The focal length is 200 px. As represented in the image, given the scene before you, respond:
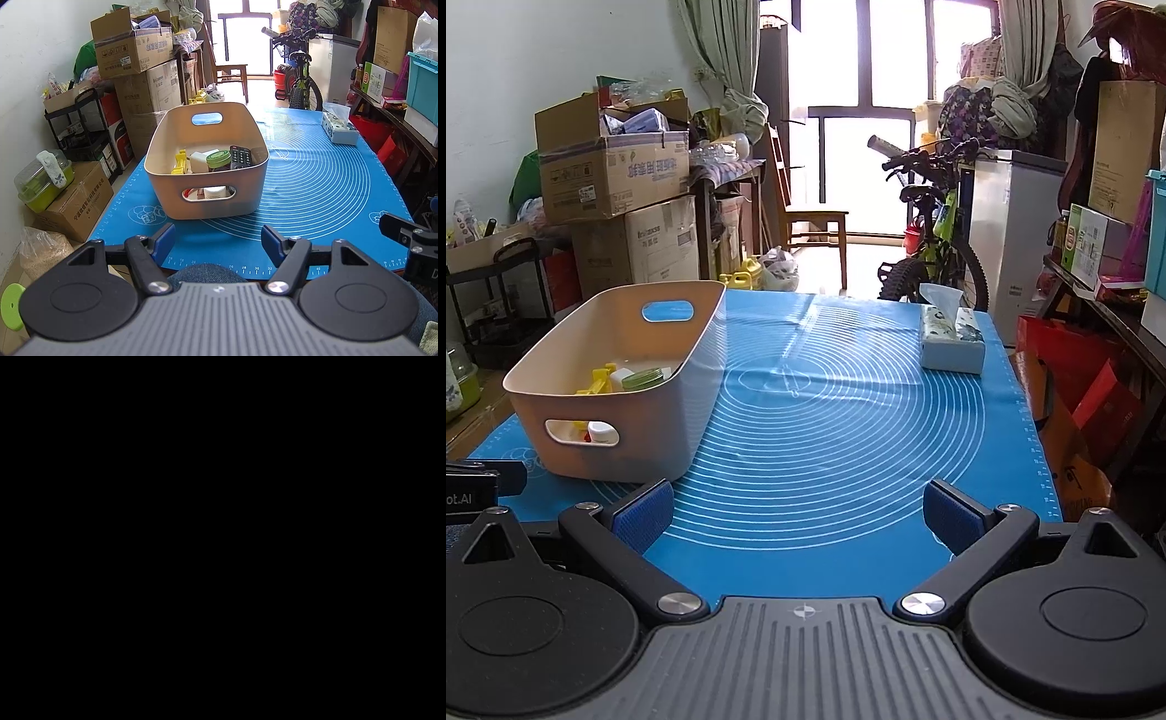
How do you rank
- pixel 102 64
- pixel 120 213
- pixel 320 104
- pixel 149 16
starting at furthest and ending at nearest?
pixel 320 104 → pixel 149 16 → pixel 102 64 → pixel 120 213

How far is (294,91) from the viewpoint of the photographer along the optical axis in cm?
87.0

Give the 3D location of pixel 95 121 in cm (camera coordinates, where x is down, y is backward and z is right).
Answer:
(-35.3, -104.4, -76.0)

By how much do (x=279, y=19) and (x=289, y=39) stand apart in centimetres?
146.6

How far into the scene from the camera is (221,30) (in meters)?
2.569

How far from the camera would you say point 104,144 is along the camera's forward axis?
1083 millimetres

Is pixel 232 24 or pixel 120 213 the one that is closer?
pixel 120 213

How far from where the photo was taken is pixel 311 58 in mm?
879

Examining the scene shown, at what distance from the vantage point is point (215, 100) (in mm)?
1895

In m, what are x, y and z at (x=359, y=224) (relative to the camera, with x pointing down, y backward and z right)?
(0.086, -0.322, 0.272)

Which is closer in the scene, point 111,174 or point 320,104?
point 111,174

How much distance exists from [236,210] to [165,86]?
3.513 feet

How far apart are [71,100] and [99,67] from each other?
243mm

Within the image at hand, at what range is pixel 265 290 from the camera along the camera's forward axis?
5.7 centimetres

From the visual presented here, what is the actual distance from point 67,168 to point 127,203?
691 millimetres

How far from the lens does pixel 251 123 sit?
0.434 m

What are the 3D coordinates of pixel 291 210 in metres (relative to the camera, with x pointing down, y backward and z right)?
(0.059, -0.368, 0.136)

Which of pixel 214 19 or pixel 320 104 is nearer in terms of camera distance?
pixel 320 104

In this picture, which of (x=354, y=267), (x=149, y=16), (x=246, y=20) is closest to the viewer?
(x=354, y=267)

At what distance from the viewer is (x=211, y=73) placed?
6.611 ft

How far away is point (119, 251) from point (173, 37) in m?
1.550

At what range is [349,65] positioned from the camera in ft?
3.870

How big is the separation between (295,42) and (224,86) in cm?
136.9
